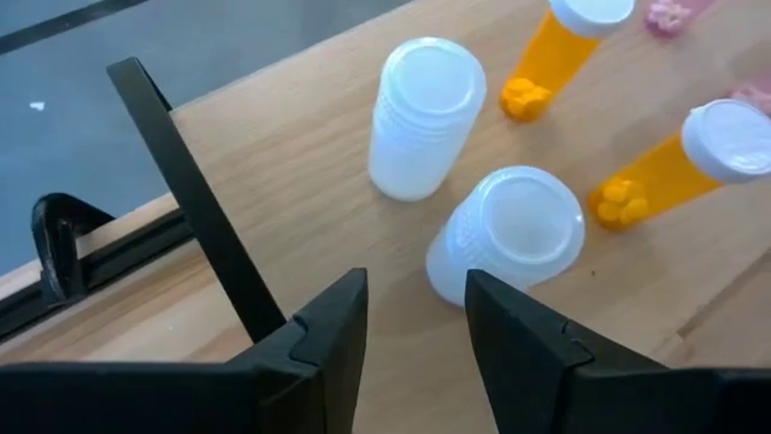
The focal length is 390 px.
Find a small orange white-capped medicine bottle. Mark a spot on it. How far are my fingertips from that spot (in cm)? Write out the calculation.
Where the fingertips would meet: at (424, 288), depth ≈ 11.0 cm
Small orange white-capped medicine bottle: at (580, 22), depth ≈ 13.2 cm
Forward = object depth - fingertip depth = 13.2 - 11.0 = 2.2 cm
Right of the fingertips ≈ 5.5 cm
Down from the fingertips ≈ -8.6 cm
Total distance = √(forward² + right² + down²) = √(2.2² + 5.5² + (-8.6)²) = 10.4 cm
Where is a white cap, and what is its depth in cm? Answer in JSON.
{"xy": [727, 128], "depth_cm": 11.9}
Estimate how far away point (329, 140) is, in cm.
17.4
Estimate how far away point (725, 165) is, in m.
0.116
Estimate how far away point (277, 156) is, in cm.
16.9
